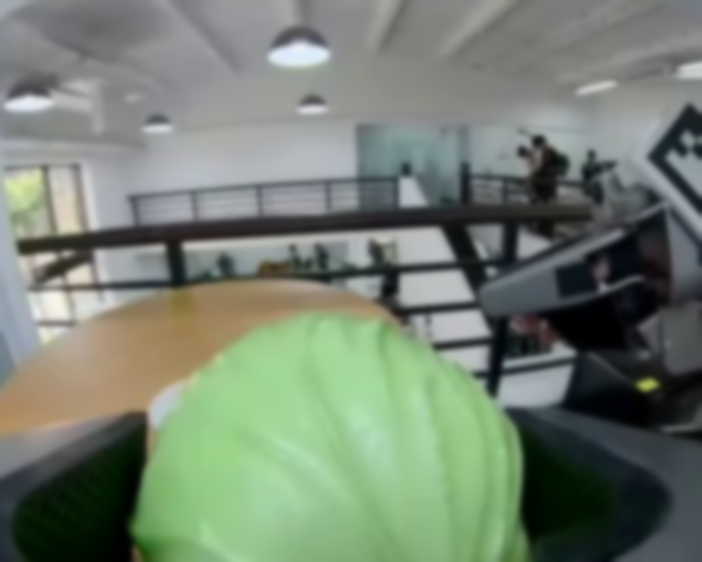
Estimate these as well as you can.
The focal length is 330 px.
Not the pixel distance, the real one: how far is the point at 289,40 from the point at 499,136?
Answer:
604 cm
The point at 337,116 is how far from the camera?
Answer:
614 cm
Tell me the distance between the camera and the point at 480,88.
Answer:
621 cm
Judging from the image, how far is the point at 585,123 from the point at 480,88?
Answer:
294 cm
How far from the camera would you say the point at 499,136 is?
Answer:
667 cm
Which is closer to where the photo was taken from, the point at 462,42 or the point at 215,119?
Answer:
the point at 462,42
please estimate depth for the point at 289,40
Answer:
218 cm
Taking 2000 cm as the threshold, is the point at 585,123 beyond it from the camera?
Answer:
no
